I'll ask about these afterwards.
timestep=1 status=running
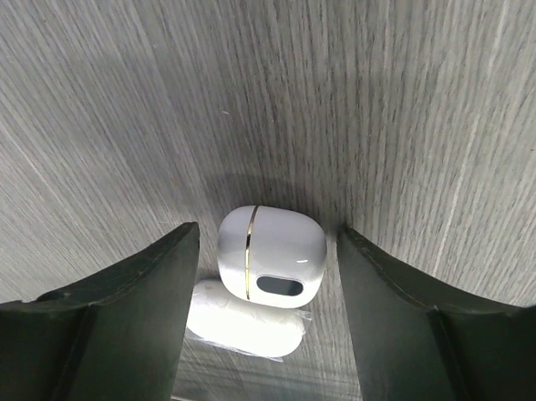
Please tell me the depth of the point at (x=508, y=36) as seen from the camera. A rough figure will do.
3 in.
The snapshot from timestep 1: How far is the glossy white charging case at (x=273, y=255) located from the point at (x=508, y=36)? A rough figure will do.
4 in.
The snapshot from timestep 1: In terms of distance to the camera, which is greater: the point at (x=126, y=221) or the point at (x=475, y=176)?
The point at (x=126, y=221).
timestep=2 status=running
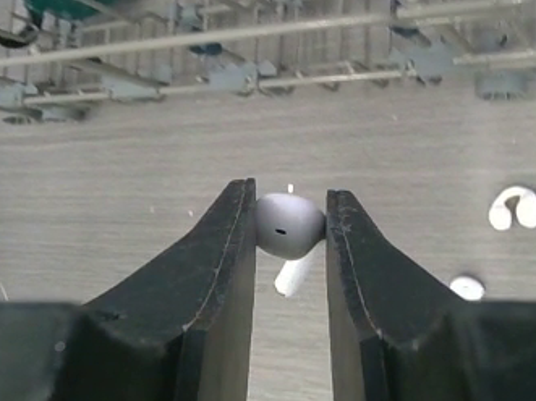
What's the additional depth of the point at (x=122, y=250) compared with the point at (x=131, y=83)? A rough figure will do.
4 in.
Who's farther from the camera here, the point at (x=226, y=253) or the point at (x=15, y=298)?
The point at (x=15, y=298).
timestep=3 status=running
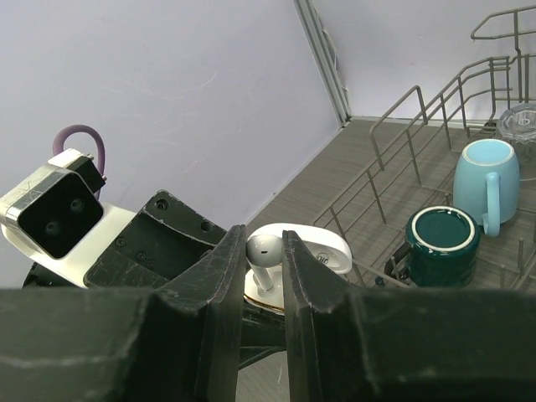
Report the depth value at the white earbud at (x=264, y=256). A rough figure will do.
6 in.
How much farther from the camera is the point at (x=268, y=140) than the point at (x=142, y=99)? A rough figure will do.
8 in.
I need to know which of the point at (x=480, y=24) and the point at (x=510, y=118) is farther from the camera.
The point at (x=480, y=24).
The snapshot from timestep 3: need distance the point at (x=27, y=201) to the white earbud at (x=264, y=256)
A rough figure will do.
5 in.
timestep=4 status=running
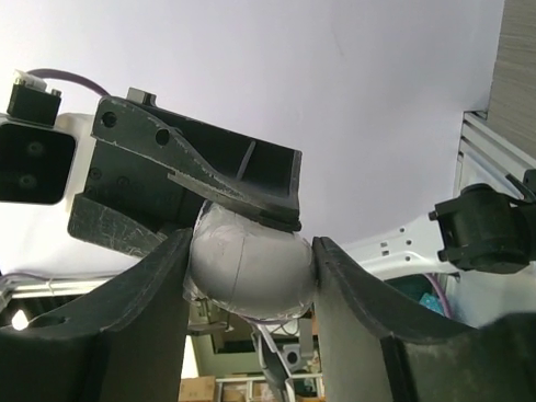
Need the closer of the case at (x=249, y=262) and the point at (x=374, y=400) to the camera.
The point at (x=374, y=400).
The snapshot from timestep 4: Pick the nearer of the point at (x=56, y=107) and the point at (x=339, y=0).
The point at (x=56, y=107).
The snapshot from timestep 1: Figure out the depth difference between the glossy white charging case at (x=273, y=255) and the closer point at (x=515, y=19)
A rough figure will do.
2 in.
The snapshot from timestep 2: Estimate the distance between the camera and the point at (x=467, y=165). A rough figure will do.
14 in.
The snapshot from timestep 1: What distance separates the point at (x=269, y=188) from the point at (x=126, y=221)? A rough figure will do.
3 in.
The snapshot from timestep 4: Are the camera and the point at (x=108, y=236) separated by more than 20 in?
No.
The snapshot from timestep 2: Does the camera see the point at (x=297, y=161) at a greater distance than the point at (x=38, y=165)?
No.
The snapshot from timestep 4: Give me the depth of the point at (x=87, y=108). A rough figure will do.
28 in.
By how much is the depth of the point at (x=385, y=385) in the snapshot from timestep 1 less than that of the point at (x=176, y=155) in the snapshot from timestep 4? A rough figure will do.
4 in.
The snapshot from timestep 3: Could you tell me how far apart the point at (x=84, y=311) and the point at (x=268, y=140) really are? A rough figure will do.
32 in.
